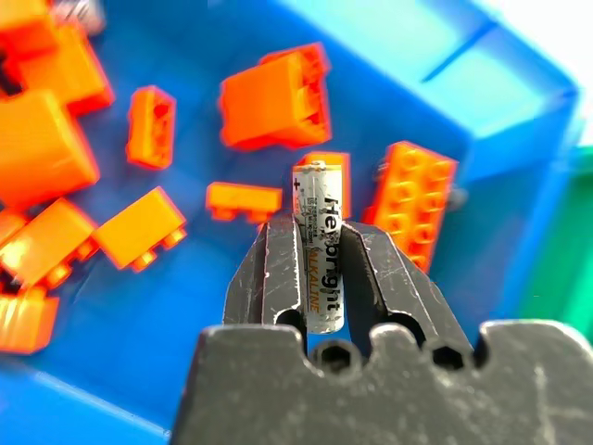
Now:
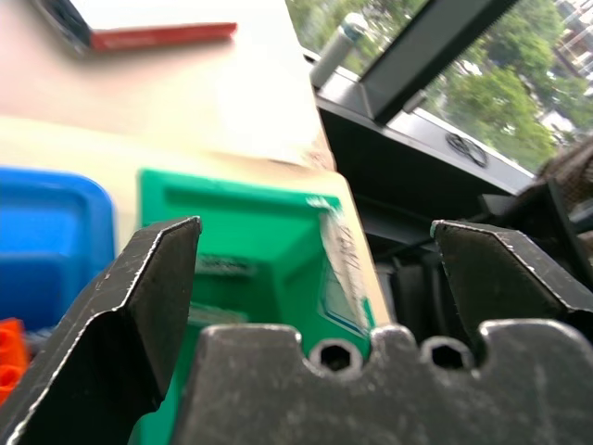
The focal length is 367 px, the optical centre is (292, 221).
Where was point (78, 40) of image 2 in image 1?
out of view
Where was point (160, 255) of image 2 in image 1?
on the gripper
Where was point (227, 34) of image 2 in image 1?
out of view
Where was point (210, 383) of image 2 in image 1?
on the gripper
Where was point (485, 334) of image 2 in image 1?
on the gripper
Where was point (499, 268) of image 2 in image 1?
on the gripper
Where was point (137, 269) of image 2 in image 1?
on the gripper
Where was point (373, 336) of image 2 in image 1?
on the gripper
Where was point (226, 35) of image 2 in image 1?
out of view
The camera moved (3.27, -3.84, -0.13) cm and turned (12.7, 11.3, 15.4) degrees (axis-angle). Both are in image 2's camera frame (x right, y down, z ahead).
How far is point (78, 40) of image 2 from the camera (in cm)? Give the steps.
Match in image 1: out of view, so can't triangulate
Depth by eye ≈ 24.6 cm
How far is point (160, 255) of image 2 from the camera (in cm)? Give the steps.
Match in image 1: it moves with the camera, so can't triangulate
Depth by eye ≈ 7.1 cm
